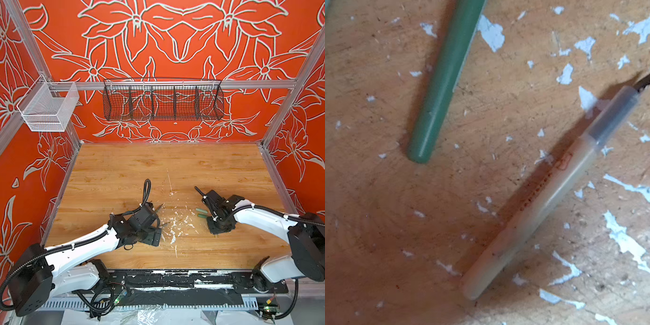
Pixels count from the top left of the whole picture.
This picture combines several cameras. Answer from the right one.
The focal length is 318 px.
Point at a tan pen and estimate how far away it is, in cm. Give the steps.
Pixel: (548, 188)
Edges: (464, 296), (644, 75)
Size in pixels = sqrt((644 - 464)^2 + (296 - 75)^2) = 285 px
Real size ≈ 12.2 cm
Distance from the camera = focal length * real size / size in pixels = 318 * 12.2 / 285 = 13.6 cm
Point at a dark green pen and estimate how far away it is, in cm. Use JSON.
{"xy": [453, 57], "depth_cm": 12.9}
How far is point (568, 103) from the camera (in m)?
0.14
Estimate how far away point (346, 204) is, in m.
0.13
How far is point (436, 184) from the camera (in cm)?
13.8
